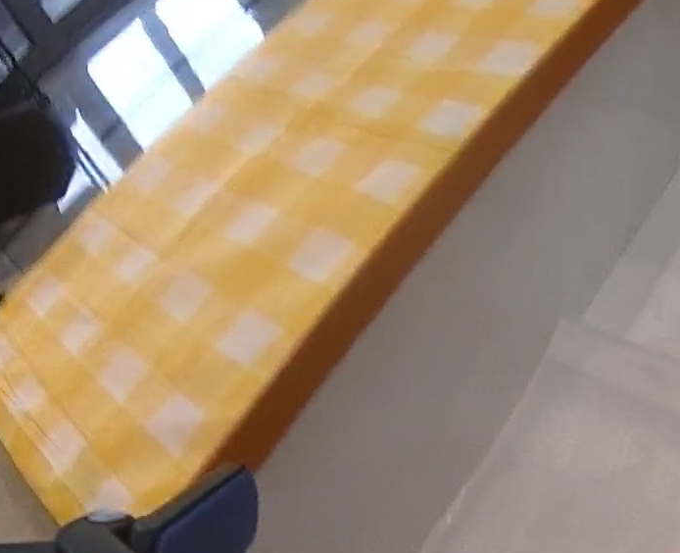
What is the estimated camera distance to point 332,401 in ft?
0.636

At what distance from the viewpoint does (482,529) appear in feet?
0.792

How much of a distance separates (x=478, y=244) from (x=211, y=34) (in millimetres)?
1660

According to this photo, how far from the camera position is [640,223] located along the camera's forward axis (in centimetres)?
29.6

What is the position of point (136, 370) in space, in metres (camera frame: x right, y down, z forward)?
(-0.113, 0.050, 0.393)

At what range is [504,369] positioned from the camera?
0.250 m

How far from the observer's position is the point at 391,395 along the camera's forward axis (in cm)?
21.0

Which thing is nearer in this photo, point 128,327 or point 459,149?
point 459,149

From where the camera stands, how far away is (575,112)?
0.237 m

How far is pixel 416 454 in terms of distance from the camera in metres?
0.228

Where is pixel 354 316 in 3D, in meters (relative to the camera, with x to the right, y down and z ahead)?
(0.004, 0.010, 0.190)

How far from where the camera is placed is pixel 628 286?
281mm

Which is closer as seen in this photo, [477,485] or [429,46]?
[477,485]

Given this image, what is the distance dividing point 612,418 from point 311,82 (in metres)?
0.337

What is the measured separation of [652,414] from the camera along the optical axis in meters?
0.240

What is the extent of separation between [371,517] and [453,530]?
4.0 cm

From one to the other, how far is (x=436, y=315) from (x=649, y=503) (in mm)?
97

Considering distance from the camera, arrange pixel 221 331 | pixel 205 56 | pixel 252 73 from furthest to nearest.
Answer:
pixel 205 56 → pixel 252 73 → pixel 221 331

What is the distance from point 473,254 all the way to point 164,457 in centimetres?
20.1

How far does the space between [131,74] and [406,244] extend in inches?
70.11

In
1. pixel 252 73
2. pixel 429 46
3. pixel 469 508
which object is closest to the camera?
pixel 469 508

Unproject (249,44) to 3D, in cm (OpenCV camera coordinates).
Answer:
(-21.7, -51.6, 159.5)

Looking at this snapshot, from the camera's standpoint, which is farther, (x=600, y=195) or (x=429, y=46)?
(x=429, y=46)
